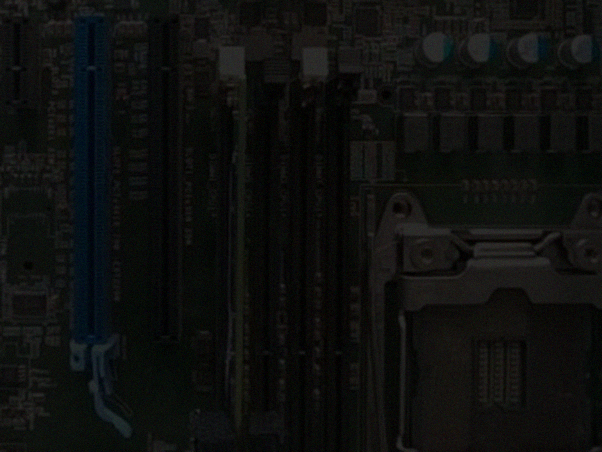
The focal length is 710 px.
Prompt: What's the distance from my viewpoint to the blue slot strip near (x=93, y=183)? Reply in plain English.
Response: Its depth is about 19.1 centimeters.

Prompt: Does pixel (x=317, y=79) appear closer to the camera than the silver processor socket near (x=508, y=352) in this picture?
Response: Yes.

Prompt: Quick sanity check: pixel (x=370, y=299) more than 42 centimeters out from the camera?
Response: No.

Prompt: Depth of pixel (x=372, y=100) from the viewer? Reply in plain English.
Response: Roughly 20.6 centimeters from the viewpoint.

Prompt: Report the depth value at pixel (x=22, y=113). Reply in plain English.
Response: I'd estimate 19.3 centimeters.

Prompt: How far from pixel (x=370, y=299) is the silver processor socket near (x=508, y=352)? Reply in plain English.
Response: It's about 4.3 centimeters.

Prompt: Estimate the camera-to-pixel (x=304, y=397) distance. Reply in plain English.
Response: It's about 20.8 centimeters away.

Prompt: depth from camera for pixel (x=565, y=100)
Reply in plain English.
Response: I'd estimate 21.3 centimeters.

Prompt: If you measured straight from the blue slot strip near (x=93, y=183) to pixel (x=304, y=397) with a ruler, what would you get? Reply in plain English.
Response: It comes to 8.6 centimeters.

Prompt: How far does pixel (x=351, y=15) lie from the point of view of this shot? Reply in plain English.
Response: I'd say 20.3 centimeters.

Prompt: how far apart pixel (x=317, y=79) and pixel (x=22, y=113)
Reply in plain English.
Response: About 8.5 centimeters.

